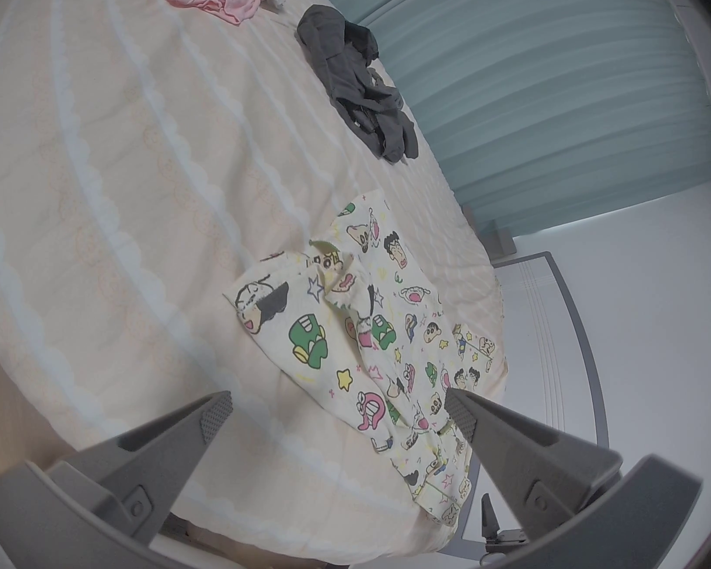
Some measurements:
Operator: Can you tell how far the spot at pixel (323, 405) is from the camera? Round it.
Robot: about 0.19 m
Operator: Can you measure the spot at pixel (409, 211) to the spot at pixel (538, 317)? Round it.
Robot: about 0.89 m
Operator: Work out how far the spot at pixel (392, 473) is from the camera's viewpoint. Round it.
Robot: about 0.25 m
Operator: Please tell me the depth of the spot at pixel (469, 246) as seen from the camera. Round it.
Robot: about 0.87 m
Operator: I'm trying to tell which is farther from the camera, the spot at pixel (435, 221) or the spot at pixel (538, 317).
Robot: the spot at pixel (538, 317)
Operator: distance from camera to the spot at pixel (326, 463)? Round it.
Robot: about 0.18 m
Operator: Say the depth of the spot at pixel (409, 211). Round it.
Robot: about 0.50 m
